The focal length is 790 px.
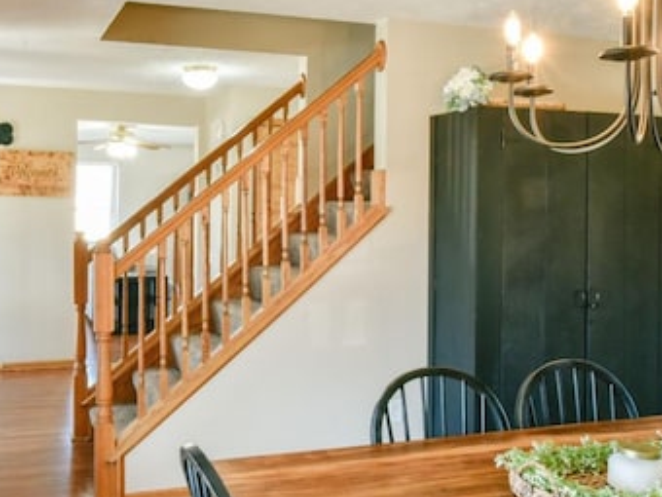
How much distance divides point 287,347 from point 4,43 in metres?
2.89

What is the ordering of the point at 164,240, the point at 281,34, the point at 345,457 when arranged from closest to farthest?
the point at 345,457
the point at 164,240
the point at 281,34

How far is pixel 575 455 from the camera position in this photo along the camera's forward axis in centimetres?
204

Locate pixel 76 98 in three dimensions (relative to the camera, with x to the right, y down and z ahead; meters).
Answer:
(-2.33, -1.38, 7.15)

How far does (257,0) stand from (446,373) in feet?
7.22

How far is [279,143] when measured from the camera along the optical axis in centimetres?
395

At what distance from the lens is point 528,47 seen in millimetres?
2036

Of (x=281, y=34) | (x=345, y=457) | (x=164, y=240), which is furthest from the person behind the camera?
(x=281, y=34)

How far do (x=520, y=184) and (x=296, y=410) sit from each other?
161 cm

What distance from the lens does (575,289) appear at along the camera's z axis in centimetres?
410

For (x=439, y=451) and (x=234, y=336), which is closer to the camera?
(x=439, y=451)

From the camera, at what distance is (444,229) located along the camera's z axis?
13.7 feet

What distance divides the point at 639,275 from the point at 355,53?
234 cm

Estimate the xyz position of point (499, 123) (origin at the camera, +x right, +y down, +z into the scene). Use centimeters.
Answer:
(84, -62, 393)

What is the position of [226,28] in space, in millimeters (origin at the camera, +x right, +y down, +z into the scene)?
(-674, -1420, 5053)

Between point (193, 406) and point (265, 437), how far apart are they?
1.36 feet

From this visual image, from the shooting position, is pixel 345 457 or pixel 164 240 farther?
pixel 164 240

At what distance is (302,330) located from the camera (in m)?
4.06

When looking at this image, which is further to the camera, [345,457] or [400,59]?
[400,59]

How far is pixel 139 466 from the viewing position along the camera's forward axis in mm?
3786

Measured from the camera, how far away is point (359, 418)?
4208 mm

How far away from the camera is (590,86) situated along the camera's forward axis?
185 inches

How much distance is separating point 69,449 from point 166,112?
382 centimetres
